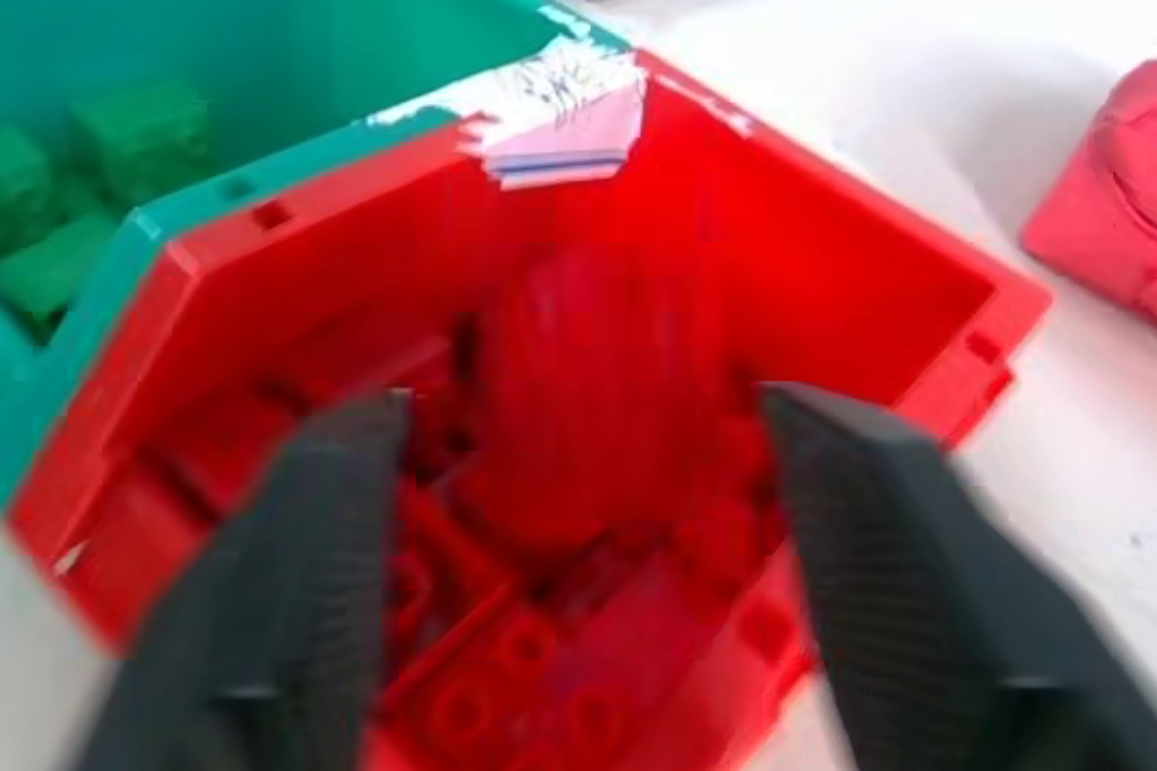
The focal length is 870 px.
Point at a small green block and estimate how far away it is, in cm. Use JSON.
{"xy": [142, 133], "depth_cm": 24.0}
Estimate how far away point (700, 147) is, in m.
0.225
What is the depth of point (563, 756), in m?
0.127
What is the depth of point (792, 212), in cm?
21.6
